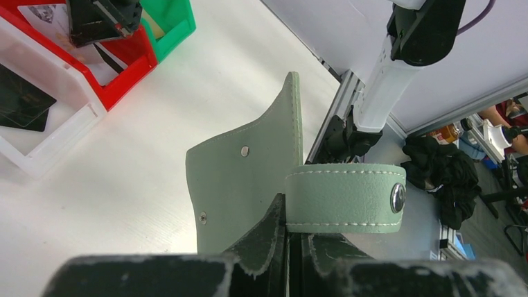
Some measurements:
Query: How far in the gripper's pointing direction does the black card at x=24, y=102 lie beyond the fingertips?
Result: 0.221 meters
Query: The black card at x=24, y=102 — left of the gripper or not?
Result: yes
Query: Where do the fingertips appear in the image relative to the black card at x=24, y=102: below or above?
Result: below
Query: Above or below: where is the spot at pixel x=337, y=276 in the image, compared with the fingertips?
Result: below
